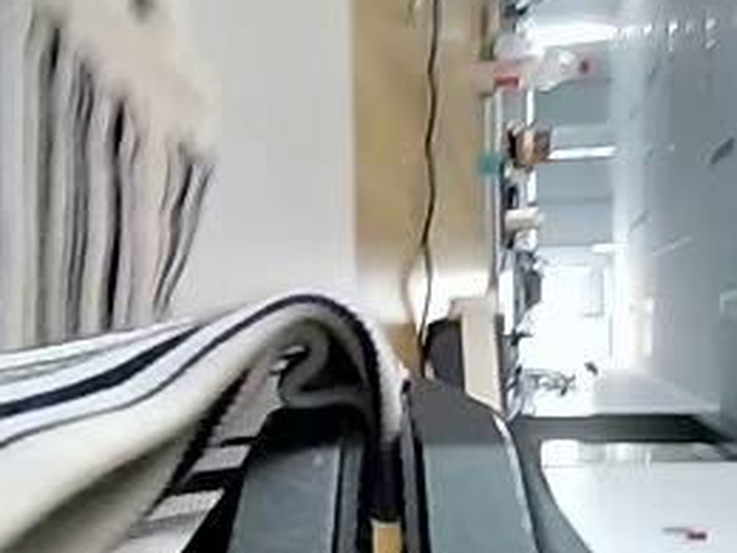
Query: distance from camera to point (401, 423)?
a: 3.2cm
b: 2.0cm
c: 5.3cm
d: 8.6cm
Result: d
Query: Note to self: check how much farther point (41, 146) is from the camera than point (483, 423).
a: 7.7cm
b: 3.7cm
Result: a
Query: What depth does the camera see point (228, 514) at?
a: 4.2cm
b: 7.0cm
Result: b
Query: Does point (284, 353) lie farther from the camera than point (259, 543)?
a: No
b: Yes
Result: b
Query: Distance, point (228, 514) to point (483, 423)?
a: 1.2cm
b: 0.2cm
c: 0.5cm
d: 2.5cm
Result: d
